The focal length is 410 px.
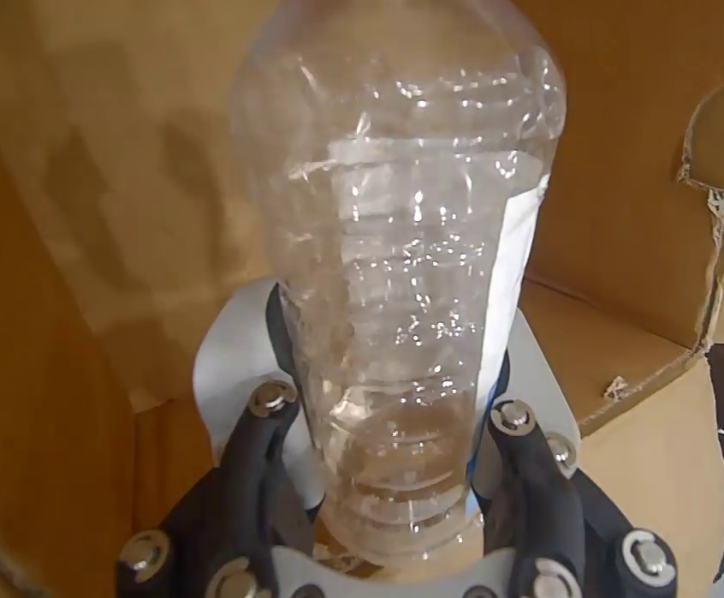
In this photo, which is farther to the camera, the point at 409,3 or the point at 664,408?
the point at 664,408

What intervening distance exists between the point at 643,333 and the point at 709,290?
4.7cm

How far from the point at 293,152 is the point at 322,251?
0.018 meters

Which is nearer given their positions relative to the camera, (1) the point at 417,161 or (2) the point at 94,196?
(1) the point at 417,161

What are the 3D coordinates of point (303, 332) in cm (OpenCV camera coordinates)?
(-1.3, 0.8, 9.2)

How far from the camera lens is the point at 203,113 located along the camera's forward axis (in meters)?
0.211

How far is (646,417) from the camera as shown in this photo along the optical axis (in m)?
0.190

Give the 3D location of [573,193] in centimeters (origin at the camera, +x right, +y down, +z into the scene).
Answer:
(14.0, -7.0, 26.1)

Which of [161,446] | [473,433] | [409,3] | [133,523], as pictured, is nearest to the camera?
[409,3]

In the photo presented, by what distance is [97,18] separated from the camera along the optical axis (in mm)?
182

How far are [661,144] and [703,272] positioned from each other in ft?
0.236

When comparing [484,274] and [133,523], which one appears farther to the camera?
[133,523]

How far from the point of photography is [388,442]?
0.311 ft

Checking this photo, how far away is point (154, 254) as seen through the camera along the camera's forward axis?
0.220m

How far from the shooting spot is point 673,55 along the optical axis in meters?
0.183

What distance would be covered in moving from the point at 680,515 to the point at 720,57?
229 millimetres

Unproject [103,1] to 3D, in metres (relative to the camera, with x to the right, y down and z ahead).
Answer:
(-0.112, -0.128, 0.181)

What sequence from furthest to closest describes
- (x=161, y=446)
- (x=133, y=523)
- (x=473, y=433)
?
(x=161, y=446), (x=133, y=523), (x=473, y=433)

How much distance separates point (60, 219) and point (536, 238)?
0.961 feet

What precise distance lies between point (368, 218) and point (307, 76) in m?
0.024

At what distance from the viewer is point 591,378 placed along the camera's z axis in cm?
21.2

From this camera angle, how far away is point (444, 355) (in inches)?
3.38

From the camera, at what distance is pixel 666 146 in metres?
0.200
